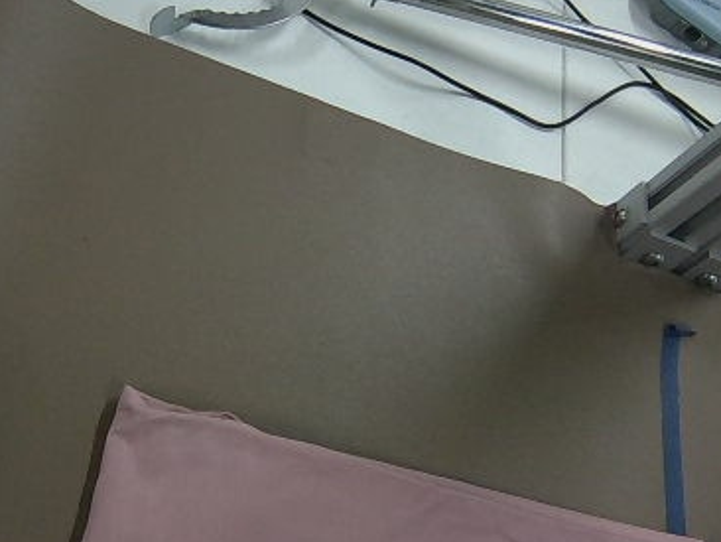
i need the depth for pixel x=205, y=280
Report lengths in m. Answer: From the viewpoint of this photo, pixel x=205, y=280 is 0.372 m away.
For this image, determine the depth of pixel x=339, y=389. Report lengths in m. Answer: The z-distance from the camera to pixel x=339, y=389 is 0.374 m.
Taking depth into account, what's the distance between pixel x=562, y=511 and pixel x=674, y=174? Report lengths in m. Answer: The real-world distance between pixel x=562, y=511 and pixel x=674, y=174 is approximately 0.170 m.
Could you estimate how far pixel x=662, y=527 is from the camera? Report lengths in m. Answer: From the viewpoint of this photo, pixel x=662, y=527 is 0.407 m away.
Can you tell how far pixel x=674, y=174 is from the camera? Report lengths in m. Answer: Along the camera's viewing axis, pixel x=674, y=174 is 0.450 m out.
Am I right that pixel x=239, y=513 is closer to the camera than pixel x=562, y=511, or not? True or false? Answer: True.
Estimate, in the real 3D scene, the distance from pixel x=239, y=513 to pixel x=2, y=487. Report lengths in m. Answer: In the real scene, pixel x=239, y=513 and pixel x=2, y=487 are separated by 0.085 m, point to point.
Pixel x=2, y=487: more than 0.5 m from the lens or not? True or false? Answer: False.
